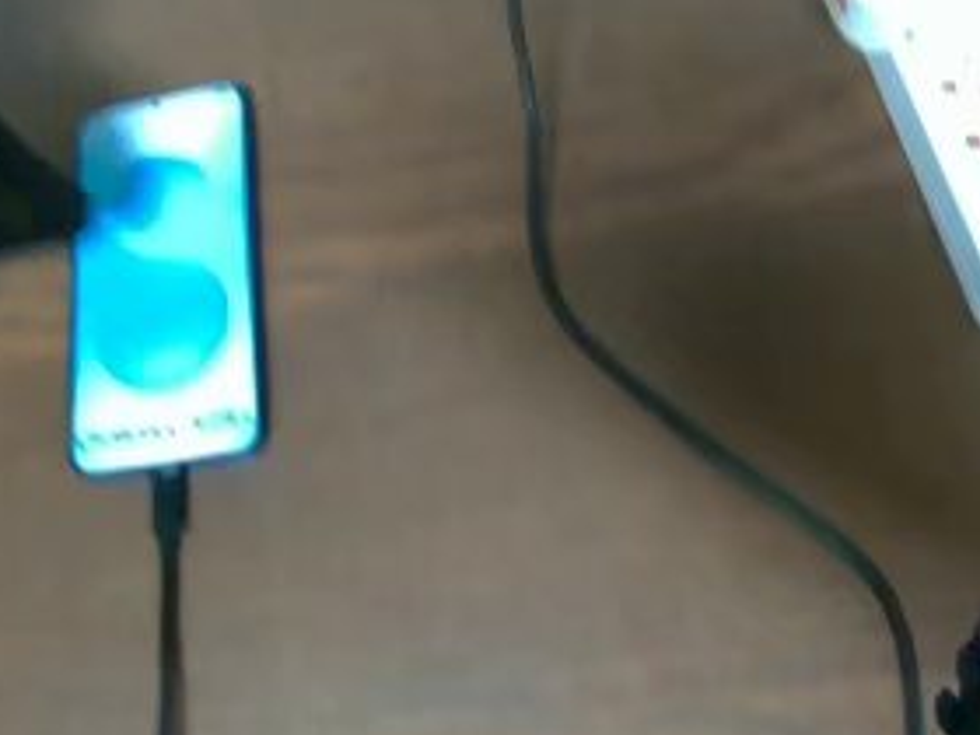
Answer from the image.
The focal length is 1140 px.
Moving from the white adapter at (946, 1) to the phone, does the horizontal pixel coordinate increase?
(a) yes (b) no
b

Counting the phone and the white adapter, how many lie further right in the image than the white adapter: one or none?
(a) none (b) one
a

